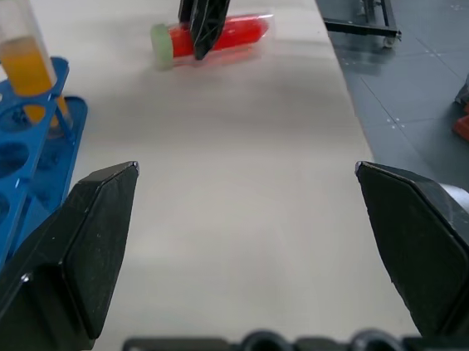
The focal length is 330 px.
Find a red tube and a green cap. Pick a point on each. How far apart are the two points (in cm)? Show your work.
Red tube: at (242, 30), depth ≈ 30.9 cm
Green cap: at (161, 41), depth ≈ 29.3 cm
Gap across the image ≈ 7.6 cm
Depth gap = 30.9 - 29.3 = 1.6 cm
Distance = √(gap across the image² + depth gap²) = √(7.6² + 1.6²) = 7.8 cm
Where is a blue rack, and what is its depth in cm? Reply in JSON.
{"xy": [7, 146], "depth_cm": 18.4}
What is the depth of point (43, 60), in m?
0.20
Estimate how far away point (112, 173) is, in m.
0.09
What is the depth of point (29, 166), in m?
0.17
